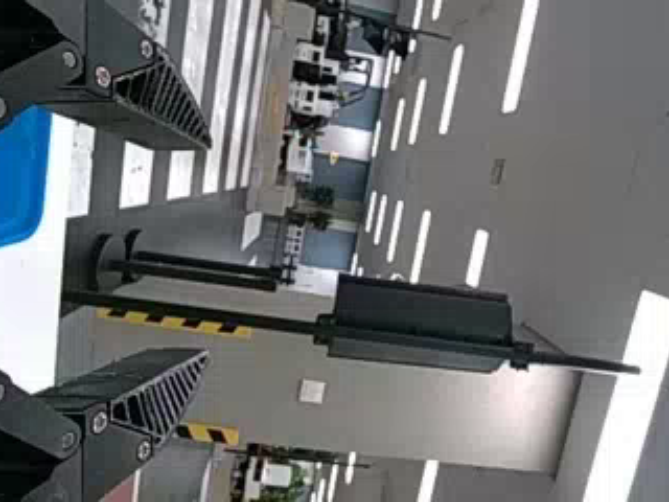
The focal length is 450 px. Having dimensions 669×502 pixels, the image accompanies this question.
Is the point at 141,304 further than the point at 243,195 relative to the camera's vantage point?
No

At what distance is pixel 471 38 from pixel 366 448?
4.979m

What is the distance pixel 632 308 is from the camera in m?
2.146

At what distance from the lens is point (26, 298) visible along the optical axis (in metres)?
0.481

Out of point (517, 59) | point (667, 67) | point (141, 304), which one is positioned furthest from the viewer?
point (517, 59)

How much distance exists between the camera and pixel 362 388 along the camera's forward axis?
7.967ft

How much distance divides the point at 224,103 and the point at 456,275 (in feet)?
9.396

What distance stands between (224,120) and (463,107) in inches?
113.24

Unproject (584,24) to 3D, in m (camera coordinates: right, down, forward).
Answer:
(1.719, -1.565, 2.970)

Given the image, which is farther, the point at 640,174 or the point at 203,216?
the point at 203,216

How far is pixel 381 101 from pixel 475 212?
5161 millimetres

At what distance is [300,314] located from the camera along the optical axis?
8.231 feet

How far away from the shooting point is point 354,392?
7.977ft

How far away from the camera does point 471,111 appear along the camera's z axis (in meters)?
5.028

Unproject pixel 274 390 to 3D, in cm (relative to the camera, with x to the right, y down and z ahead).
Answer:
(-31.0, 73.5, 241.5)

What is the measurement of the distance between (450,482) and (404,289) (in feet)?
10.337

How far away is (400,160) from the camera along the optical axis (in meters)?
8.293

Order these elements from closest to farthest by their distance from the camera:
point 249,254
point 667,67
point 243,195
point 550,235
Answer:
point 667,67
point 550,235
point 243,195
point 249,254

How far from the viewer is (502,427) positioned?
2.500 metres

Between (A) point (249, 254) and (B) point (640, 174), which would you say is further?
(A) point (249, 254)

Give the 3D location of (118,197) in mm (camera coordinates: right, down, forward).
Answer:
(-1087, -270, 2350)

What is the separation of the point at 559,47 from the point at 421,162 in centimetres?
392.9

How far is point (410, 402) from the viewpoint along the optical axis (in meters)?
2.454
